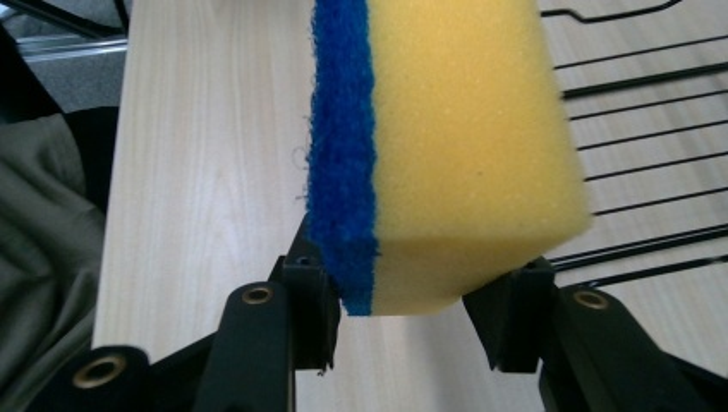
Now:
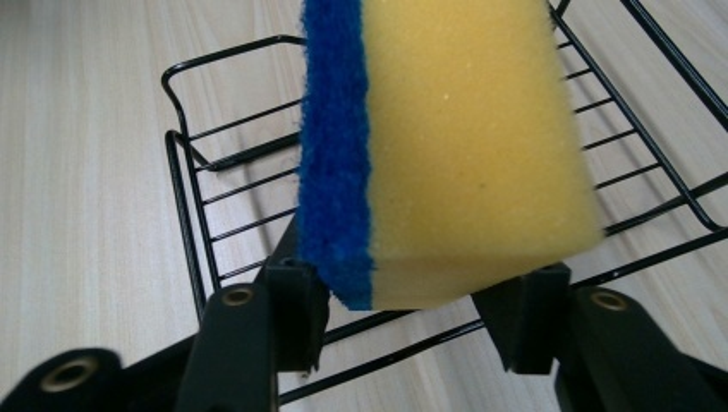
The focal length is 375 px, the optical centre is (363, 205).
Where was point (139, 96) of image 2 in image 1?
hidden
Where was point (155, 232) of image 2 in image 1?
hidden
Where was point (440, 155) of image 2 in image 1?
moved
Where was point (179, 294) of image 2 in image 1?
hidden
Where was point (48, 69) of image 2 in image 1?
[286, 18]
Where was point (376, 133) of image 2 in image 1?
moved
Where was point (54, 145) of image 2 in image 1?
[297, 79]
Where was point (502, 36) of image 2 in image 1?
moved
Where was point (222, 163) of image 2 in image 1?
hidden
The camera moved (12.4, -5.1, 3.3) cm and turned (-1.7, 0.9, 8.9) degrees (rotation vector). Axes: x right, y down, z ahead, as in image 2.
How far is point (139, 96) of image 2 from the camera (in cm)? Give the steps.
In image 1: hidden, so can't triangulate
Depth by eye ≈ 23.3 cm
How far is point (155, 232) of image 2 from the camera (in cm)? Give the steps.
In image 1: hidden, so can't triangulate
Depth by eye ≈ 20.0 cm
